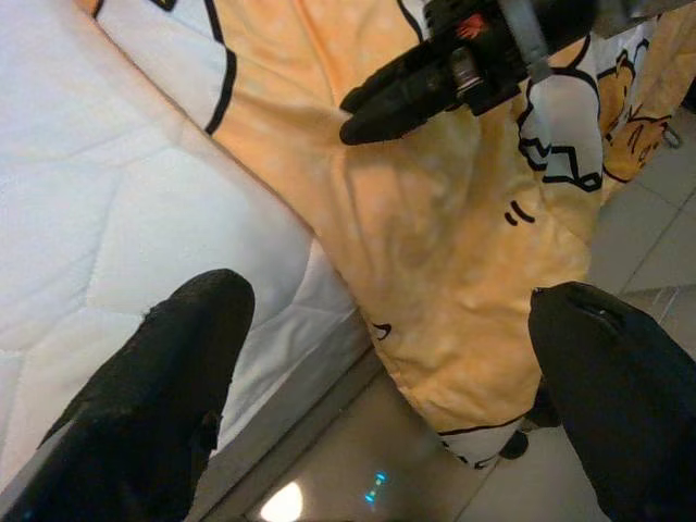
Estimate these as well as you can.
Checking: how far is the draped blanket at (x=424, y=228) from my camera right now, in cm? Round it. 34 cm
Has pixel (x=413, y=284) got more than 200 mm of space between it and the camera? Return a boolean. true
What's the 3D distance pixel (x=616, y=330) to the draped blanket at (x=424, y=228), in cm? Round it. 27 cm
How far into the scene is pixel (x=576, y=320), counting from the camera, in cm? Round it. 8 cm
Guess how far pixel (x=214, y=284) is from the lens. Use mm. 89 mm
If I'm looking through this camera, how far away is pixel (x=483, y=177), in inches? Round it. 15 in
